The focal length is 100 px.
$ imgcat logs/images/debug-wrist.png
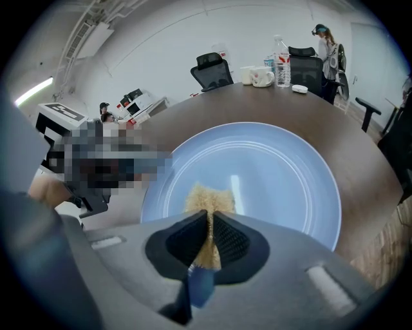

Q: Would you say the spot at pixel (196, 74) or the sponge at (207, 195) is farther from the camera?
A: The spot at pixel (196, 74).
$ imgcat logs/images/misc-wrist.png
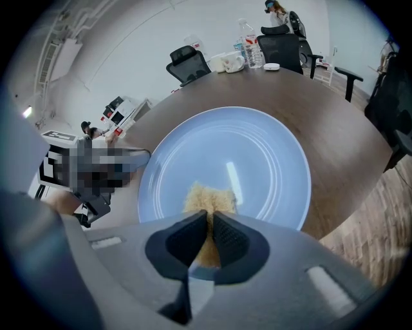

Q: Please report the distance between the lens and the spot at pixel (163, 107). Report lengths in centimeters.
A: 46.8 centimetres.
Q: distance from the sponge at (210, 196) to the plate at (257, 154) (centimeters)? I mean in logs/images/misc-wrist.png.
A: 8.8 centimetres.
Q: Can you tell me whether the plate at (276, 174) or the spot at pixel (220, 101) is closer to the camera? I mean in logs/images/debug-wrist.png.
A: The plate at (276, 174).
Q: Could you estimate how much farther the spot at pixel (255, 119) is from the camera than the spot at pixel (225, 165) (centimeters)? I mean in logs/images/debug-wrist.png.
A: 6.0 centimetres.
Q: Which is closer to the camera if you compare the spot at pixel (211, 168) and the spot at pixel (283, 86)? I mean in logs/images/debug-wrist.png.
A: The spot at pixel (211, 168).
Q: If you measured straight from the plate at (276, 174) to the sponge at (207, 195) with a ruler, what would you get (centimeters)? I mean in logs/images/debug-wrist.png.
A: 10.1 centimetres.
